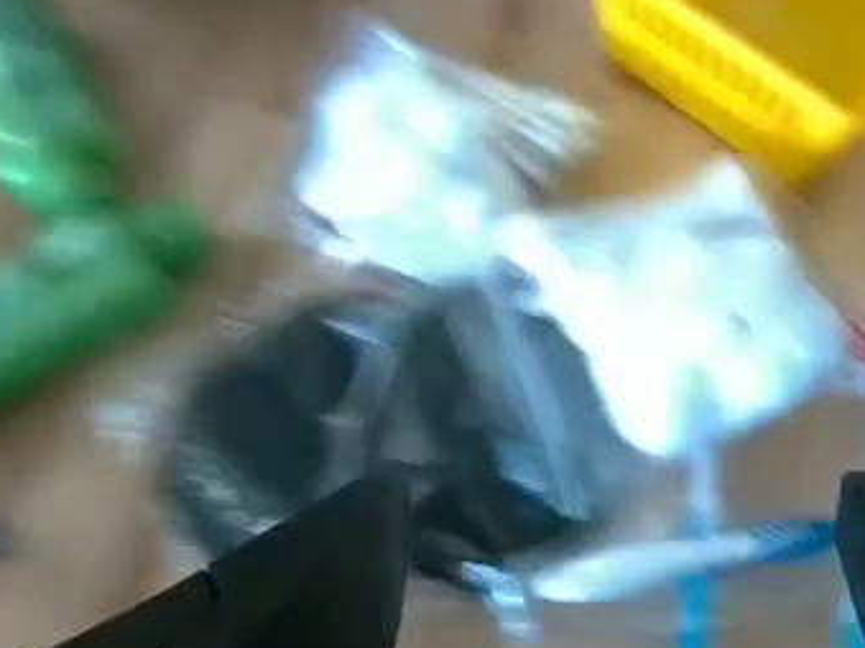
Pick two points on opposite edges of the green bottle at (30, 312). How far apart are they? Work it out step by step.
True span: about 3.6 cm
Edge pixels: (3, 261), (62, 374)
Span in pixels = sqrt((62 - 3)^2 + (374 - 261)^2) = 127 px
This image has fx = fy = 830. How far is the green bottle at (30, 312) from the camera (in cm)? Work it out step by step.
Distance from the camera = focal length * true span / span in pixels = 830 * 3.6 / 127 = 23.5 cm
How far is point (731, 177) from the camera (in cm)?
26.1
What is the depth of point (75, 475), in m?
0.243
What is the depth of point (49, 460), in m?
0.244
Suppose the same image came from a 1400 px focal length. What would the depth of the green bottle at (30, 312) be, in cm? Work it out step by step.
Distance from the camera = focal length * true span / span in pixels = 1400 * 3.6 / 127 = 39.7 cm
